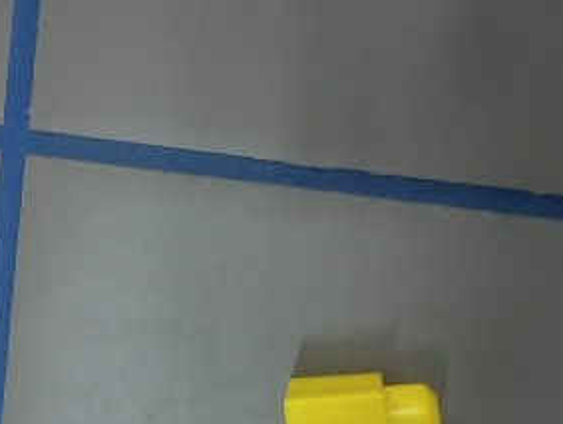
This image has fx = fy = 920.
[request] Tell me the distance between the camera and the spot at pixel [378, 423].
[reply] 33.7 centimetres
[request] How far does the spot at pixel [2, 40] lie from the point of view of this shot?
[reply] 36.6 centimetres
[request] Compute the depth of the spot at pixel [454, 285] in camera coordinates.
[reply] 36.0 centimetres
[request] How far does the spot at pixel [249, 20] lie from the point of view of this shot?
[reply] 35.7 centimetres
[request] Tell me the distance between the camera and the spot at pixel [315, 287].
[reply] 36.5 centimetres
